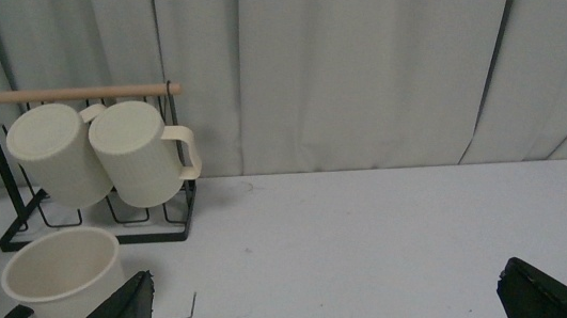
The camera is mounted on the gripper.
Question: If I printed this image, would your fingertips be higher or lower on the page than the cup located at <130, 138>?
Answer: lower

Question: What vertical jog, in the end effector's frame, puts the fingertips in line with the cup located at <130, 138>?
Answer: 4.2 inches down

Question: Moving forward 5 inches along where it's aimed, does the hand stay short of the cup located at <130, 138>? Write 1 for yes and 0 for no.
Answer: 1

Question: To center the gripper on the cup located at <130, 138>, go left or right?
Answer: left

